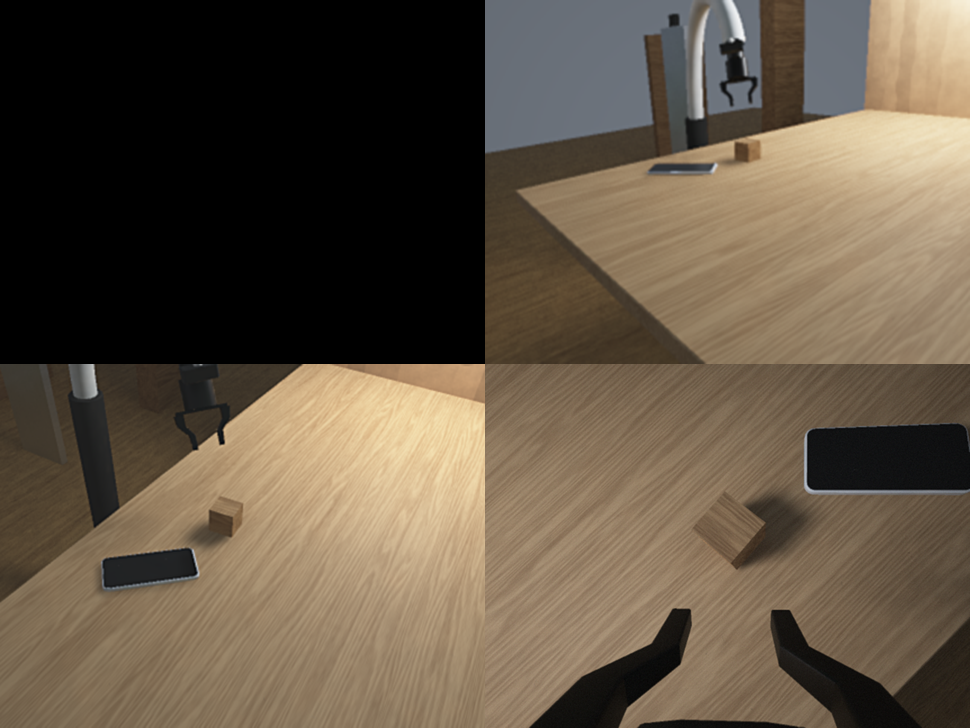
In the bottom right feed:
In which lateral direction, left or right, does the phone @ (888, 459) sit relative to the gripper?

right

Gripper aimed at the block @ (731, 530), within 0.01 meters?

No

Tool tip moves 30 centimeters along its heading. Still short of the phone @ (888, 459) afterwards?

No

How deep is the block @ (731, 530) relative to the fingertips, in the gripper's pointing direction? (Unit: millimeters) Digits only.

107

